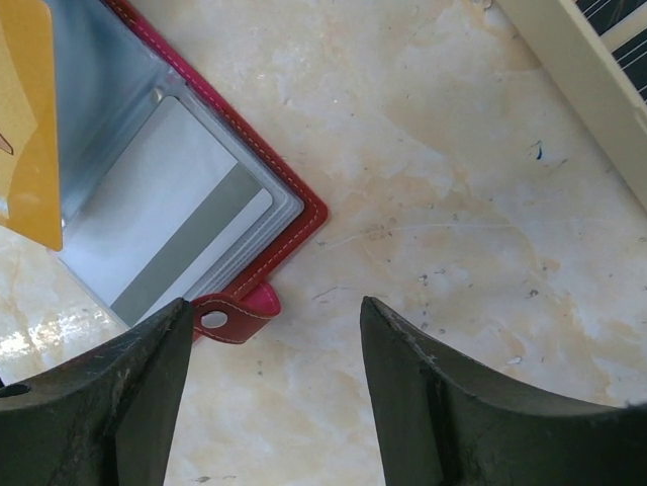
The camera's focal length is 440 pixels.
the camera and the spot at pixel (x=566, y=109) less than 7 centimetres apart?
No

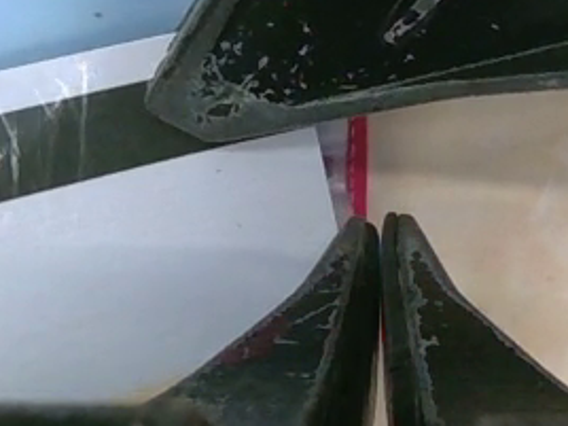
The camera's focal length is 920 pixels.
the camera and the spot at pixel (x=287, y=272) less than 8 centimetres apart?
No

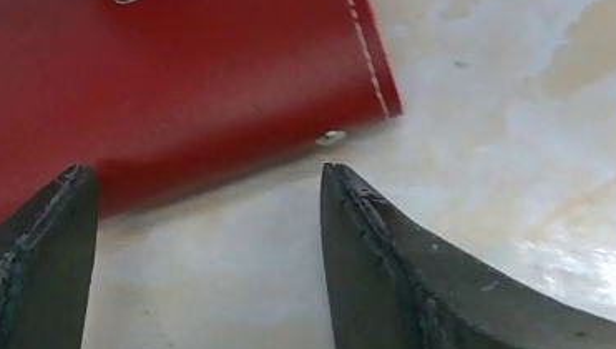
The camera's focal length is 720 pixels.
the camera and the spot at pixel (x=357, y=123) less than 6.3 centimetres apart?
No

